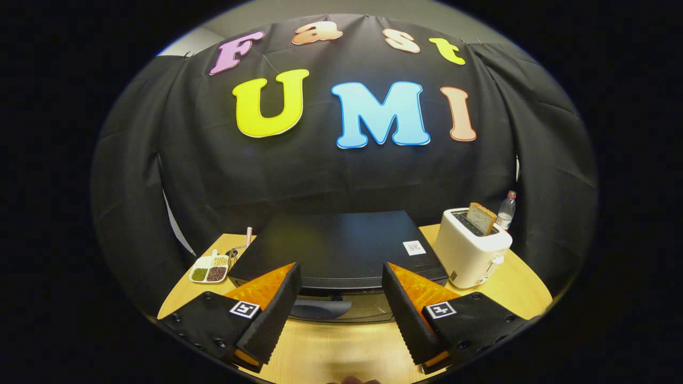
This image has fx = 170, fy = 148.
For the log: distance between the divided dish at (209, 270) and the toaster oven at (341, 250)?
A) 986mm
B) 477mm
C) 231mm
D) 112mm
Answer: B
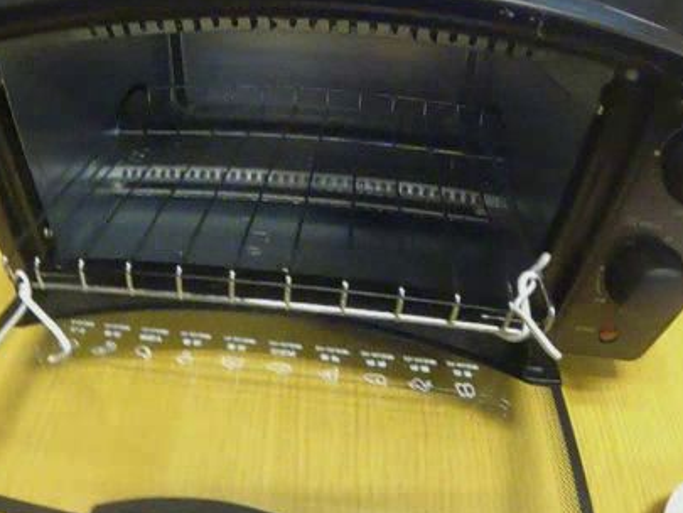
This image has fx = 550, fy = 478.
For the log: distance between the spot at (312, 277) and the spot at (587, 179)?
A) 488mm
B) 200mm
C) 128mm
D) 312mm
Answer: C
